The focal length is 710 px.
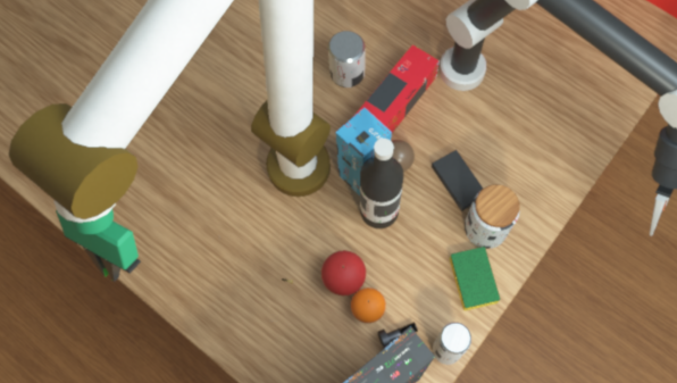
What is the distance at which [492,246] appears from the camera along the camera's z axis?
1.34 m

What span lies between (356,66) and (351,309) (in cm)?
48.0

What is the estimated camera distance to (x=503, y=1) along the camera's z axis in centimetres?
115.2

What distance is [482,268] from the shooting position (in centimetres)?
131.7

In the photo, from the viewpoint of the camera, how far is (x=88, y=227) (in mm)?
916

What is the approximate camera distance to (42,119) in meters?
0.83

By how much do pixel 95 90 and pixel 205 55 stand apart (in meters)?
0.75

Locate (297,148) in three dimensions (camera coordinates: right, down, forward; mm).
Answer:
(-70, -73, 1213)

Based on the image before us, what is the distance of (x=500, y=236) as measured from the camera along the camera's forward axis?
1.29m

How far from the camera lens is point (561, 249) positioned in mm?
1986

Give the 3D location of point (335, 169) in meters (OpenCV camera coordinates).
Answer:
(-0.005, -0.043, 1.429)

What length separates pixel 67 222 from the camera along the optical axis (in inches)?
37.66

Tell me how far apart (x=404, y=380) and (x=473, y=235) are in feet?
1.33

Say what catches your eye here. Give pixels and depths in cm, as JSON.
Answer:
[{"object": "can", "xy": [451, 343], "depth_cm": 116.7}, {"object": "box", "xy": [457, 178], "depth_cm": 138.9}]
